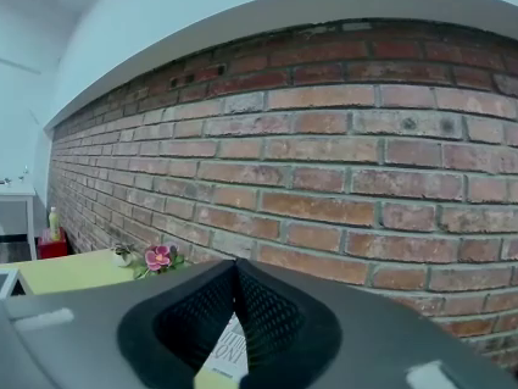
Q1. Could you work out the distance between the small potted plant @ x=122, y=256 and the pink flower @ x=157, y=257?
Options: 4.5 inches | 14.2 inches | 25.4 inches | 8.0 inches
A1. 8.0 inches

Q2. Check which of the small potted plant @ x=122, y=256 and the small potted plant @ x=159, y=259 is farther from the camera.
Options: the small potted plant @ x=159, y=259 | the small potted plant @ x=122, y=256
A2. the small potted plant @ x=122, y=256

